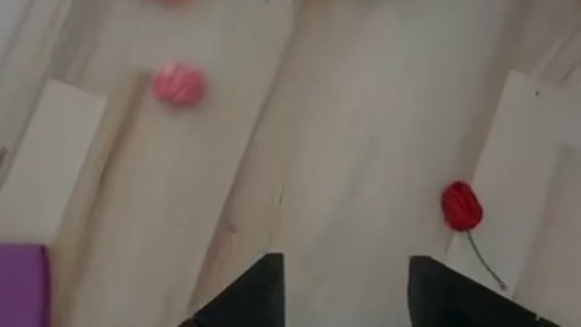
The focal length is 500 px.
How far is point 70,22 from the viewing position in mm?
331

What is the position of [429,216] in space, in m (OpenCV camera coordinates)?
(0.086, 0.033, 0.307)

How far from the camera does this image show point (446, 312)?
0.082m

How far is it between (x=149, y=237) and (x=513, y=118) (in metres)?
0.239

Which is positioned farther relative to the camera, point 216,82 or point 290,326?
point 216,82

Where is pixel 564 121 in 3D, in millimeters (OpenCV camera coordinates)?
(173, -26, 314)

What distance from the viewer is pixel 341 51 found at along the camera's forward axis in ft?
1.063

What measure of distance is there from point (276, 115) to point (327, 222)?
0.243 feet

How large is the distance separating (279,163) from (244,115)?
3.8cm

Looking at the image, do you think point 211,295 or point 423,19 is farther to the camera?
point 423,19

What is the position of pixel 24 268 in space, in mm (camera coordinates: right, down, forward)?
(-161, 64, 302)

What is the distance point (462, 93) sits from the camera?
318 millimetres

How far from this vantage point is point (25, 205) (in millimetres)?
313

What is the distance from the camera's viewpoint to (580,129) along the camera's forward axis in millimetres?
313

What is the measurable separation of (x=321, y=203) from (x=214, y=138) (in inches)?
3.08

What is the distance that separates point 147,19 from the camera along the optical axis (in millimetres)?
330

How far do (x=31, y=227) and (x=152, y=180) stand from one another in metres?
0.080

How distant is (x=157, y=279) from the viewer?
0.305m

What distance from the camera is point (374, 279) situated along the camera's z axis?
0.990 ft

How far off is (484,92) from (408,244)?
10.8 cm
